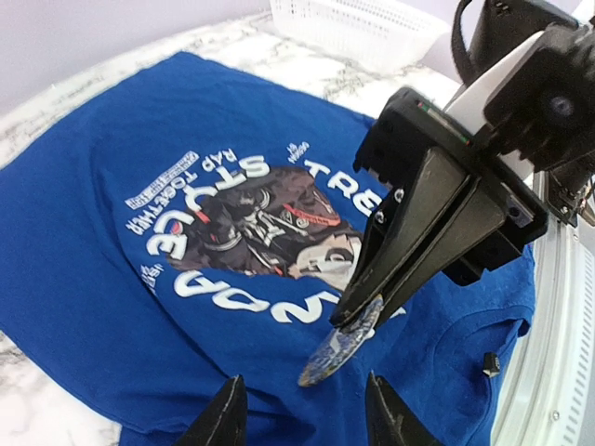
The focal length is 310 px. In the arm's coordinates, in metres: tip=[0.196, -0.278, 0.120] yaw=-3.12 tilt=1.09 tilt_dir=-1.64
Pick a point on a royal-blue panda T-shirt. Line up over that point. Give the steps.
Royal-blue panda T-shirt: at (182, 222)
Where the gripper would land: (279, 412)
Error right in the image ≈ -0.086 m
Error up in the image ≈ 0.144 m
Image right, in the arm's axes = (cos(yaw), sin(yaw)) = (cos(-3.12), sin(-3.12)) = (-1.000, -0.022)
Image up, in the arm's axes = (-sin(yaw), cos(yaw)) = (0.022, -1.000)
Move = error right · image right + error up · image up = -0.086 · (-1.000, -0.022) + 0.144 · (0.022, -1.000) = (0.089, -0.142) m
Target = tip + move = (0.196, -0.278) + (0.089, -0.142) = (0.285, -0.420) m
Length of the move = √(0.089² + (-0.142)²) = 0.168 m
Lined up before the move (within 0.02 m)? 0.168 ≥ 0.02, so no
